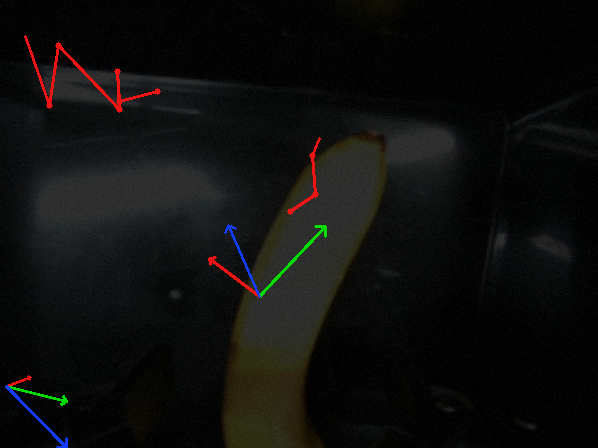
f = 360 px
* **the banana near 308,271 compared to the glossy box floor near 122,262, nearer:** banana
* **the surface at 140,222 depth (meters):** 0.180
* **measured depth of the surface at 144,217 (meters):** 0.180
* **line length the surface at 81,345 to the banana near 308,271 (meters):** 0.136
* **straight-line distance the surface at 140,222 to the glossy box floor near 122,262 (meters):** 0.023
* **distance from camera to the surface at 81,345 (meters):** 0.188
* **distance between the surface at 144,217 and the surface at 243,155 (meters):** 0.059
